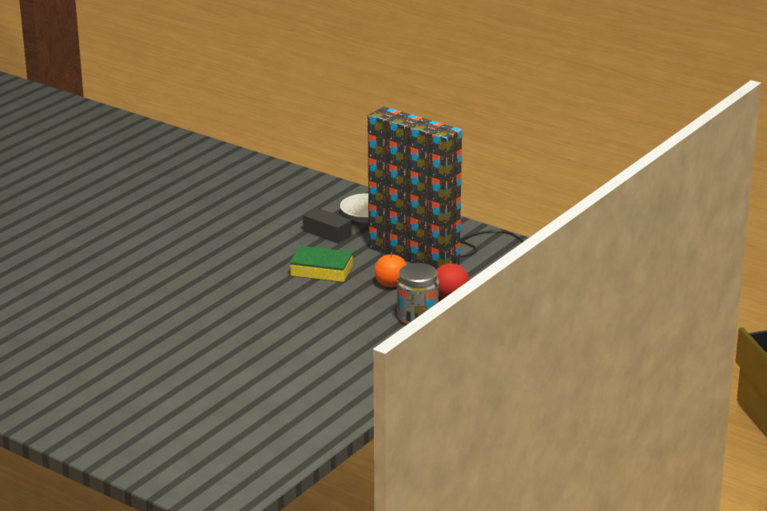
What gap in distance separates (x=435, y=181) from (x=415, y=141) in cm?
8.6

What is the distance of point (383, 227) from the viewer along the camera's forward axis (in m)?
3.74

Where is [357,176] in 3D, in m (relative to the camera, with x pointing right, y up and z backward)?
(-0.079, 0.241, -5.715)

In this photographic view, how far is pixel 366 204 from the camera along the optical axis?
154.90 inches

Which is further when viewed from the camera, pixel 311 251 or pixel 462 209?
pixel 462 209

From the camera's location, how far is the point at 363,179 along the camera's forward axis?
5695 mm

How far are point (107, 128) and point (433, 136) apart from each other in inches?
40.98

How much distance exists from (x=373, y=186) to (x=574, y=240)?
0.84 m

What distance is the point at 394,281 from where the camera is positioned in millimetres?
3615

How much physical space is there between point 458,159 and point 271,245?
44.8cm

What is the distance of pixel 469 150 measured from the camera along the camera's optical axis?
587.4cm

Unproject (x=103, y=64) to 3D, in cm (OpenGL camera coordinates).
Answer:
(-96.8, 66.1, -650.9)

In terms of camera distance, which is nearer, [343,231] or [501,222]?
[343,231]

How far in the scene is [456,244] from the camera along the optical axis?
145.33 inches

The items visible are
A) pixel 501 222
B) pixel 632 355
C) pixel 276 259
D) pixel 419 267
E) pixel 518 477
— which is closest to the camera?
pixel 518 477

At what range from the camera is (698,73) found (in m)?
6.41

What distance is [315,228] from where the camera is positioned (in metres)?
3.83

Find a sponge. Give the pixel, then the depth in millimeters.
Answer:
(321, 263), 3661 millimeters

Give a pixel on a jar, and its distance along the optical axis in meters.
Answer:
[416, 291], 3.467 meters
